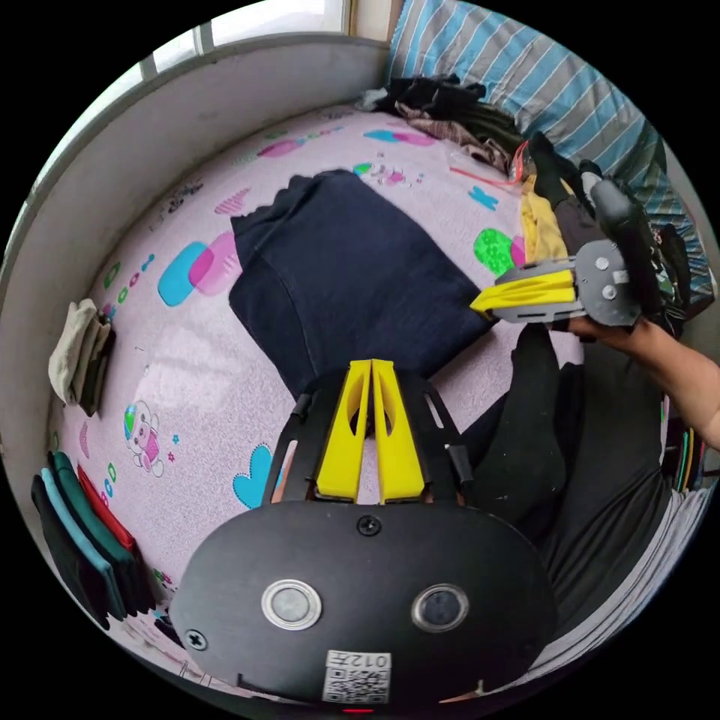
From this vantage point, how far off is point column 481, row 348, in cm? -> 30.4cm
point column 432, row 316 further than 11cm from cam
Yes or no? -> Yes
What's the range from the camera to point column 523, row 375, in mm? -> 244mm
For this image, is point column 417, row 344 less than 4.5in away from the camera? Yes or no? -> No
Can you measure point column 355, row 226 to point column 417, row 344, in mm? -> 210mm
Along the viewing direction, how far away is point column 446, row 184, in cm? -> 40.1cm
